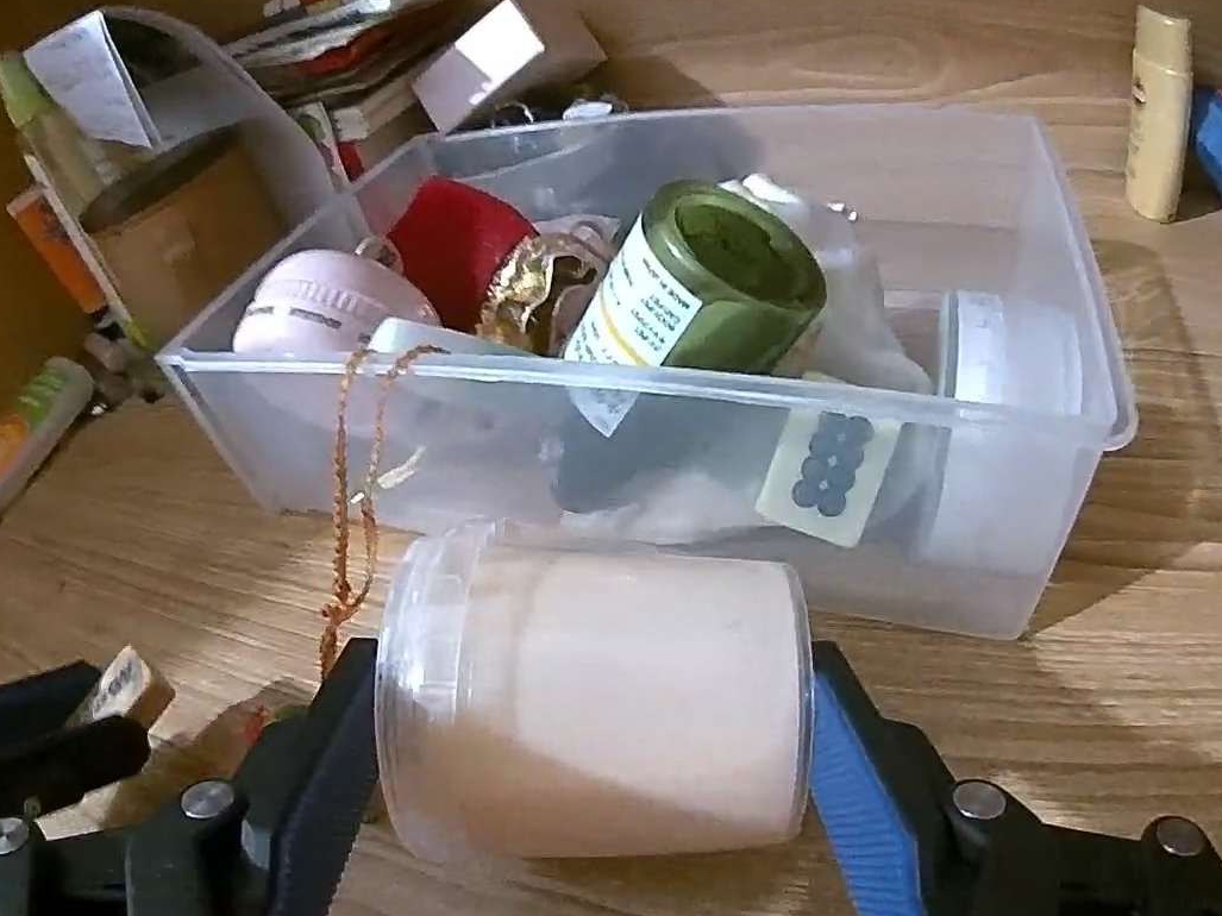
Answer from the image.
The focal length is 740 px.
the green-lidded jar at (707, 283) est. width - 38 mm
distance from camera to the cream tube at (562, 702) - 104 mm
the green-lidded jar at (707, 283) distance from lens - 129 mm
